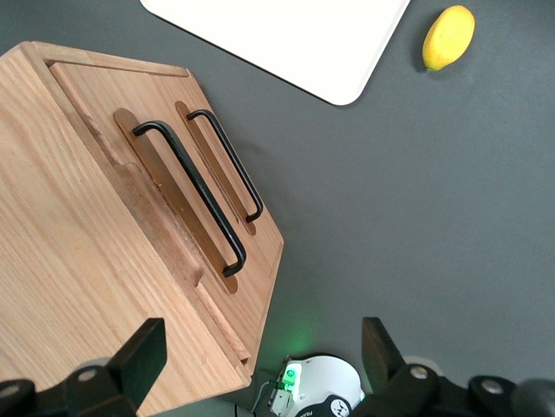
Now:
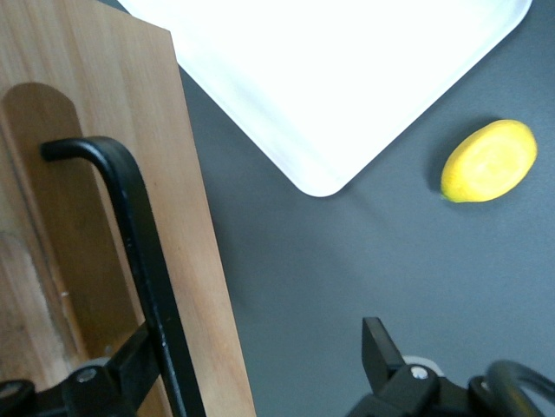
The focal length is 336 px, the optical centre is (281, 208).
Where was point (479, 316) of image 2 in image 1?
[475, 145]
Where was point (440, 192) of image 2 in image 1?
[425, 67]
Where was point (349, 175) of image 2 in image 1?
[363, 81]
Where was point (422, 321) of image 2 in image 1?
[441, 164]
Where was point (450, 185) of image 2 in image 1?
[431, 58]
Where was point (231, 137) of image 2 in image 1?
[273, 87]
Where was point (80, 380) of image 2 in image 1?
on the gripper
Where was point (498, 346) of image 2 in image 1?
[492, 160]
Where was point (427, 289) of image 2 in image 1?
[436, 141]
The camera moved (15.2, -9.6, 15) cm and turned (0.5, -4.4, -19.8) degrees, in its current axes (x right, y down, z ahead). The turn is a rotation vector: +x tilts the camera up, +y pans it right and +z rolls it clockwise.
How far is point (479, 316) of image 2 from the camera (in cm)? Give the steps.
Match in image 1: (475, 145)
Lens distortion: small
With the camera's turn undone = (475, 145) rotated by (-0.5, 4.4, 19.8) degrees = (521, 222)
Shift in y = 222 - 316 = -94 px
Pixels from centre = 222 - 208 = 14 px
Depth = (focal length · move down - pixels from centre · move ahead) / shift = (336 · (-9.6) - 14 · 15) / (-94) = (-3225.6 - 210) / (-94) = -3435.6 / (-94) = 36.5 cm
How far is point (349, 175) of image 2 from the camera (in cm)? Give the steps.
Match in image 1: (363, 81)
Lens distortion: small
With the camera's turn undone = (363, 81) rotated by (-0.5, 4.4, 19.8) degrees = (429, 121)
Shift in x = 429 - 349 = 80 px
Pixels from centre = 429 - 281 = 148 px
Depth = (focal length · move right - pixels from centre · move ahead) / shift = (336 · 15.2 - 148 · 15) / 80 = (5107.2 - 2220) / 80 = 2887.2 / 80 = 36.1 cm
